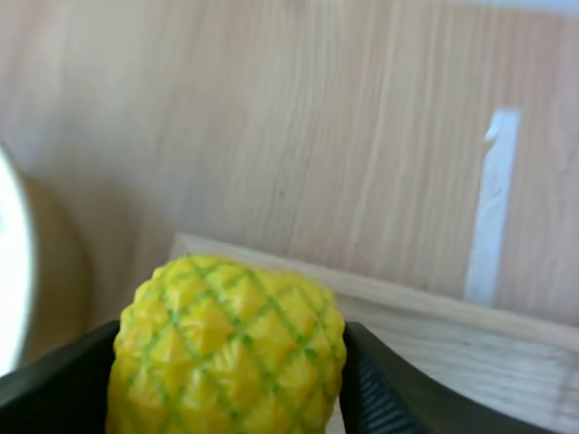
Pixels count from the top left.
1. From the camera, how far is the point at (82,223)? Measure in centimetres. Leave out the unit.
22.3
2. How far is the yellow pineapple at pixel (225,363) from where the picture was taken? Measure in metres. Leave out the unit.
0.084
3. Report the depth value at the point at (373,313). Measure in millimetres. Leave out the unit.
188
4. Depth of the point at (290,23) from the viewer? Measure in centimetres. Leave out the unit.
24.2
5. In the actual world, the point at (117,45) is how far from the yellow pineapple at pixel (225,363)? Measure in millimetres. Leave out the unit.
233
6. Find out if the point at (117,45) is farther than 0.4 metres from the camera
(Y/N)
N.
